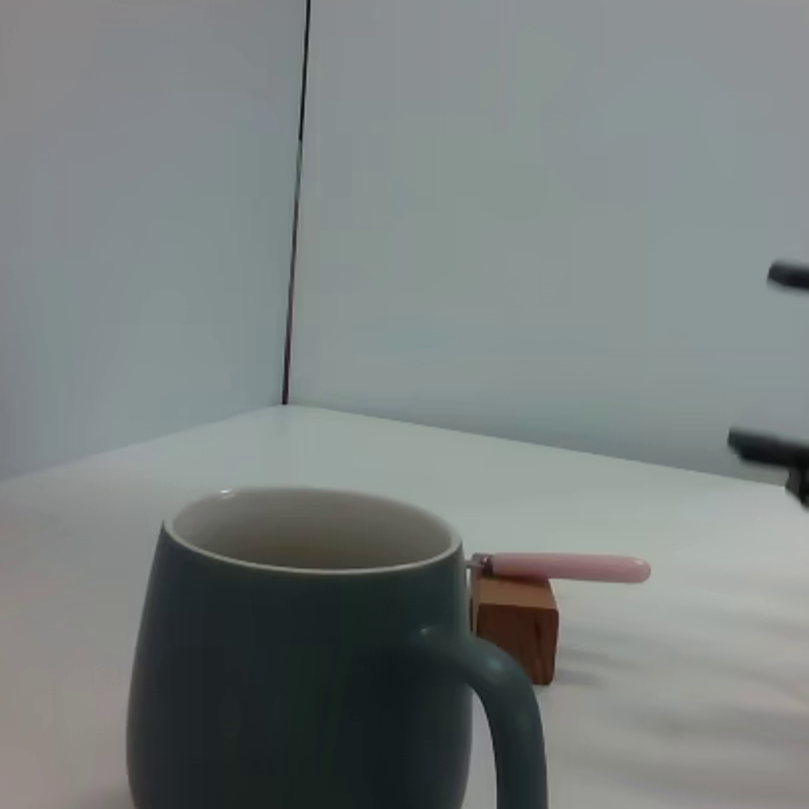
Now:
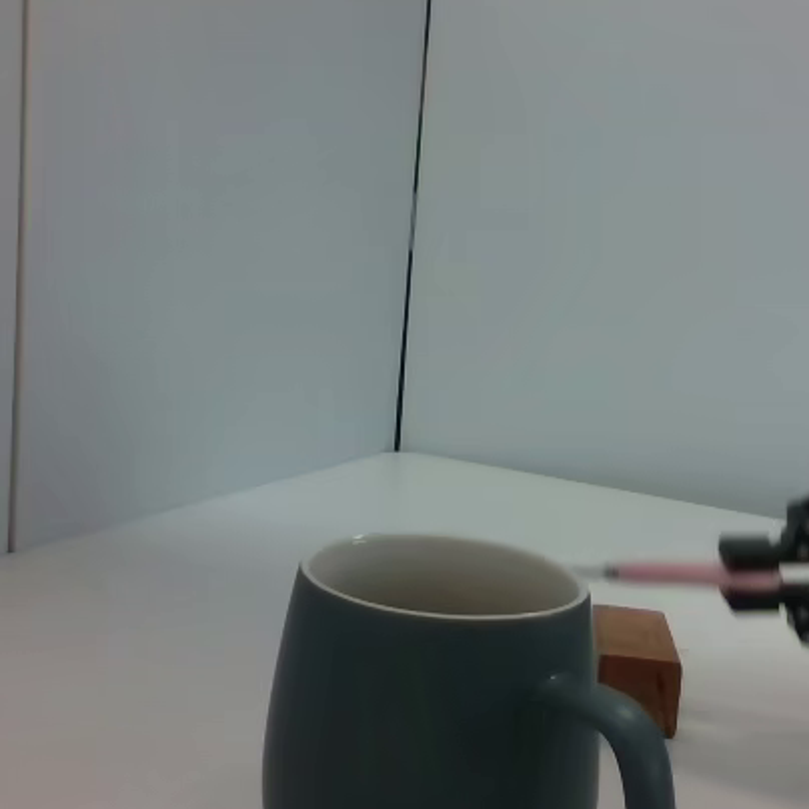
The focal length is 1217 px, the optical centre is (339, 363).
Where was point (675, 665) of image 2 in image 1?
[552, 612]
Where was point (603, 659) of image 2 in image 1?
[481, 609]
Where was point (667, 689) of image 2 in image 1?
[545, 636]
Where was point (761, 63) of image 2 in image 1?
[643, 11]
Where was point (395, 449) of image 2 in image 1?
[283, 403]
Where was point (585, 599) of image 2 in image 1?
[456, 550]
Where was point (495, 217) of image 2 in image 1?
[381, 166]
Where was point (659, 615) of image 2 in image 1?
[540, 563]
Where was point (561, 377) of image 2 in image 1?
[448, 328]
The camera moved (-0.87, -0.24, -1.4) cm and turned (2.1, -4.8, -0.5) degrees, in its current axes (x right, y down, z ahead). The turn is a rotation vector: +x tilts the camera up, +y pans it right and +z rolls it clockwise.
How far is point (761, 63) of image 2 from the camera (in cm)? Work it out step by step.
Match in image 1: (643, 11)
Lens distortion: small
Without the rotation = (643, 11) rotated by (-2.1, 4.8, 0.5) degrees = (753, 54)
Parallax in y = 54 - 63 = -9 px, too small to triangulate
Depth ≈ 81.3 cm
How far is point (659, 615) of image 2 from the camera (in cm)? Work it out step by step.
Match in image 1: (540, 563)
Lens distortion: small
Without the rotation = (540, 563) rotated by (-2.1, 4.8, 0.5) degrees = (646, 615)
Parallax in x = 646 - 659 = -13 px
Pixels from centre = 646 - 339 = 307 px
Depth = (focal length × move right - pixels from centre × move ahead) / parallax = (1217 × (-0.87) - 307 × (-1.4)) / (-13) = (-1058.79 - (-429.8)) / (-13) = -628.99 / (-13) = 48.4 cm
